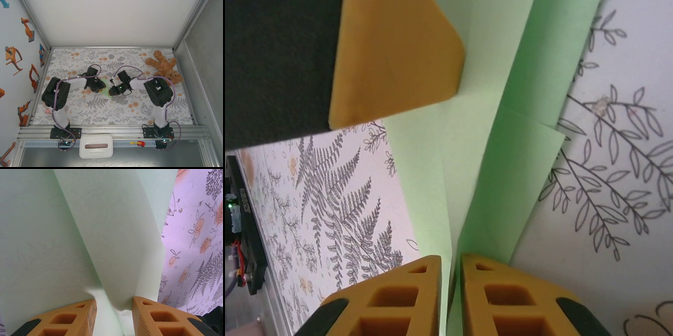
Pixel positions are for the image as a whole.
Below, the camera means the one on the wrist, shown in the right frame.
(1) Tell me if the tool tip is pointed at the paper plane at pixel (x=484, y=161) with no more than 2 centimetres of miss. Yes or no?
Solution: no
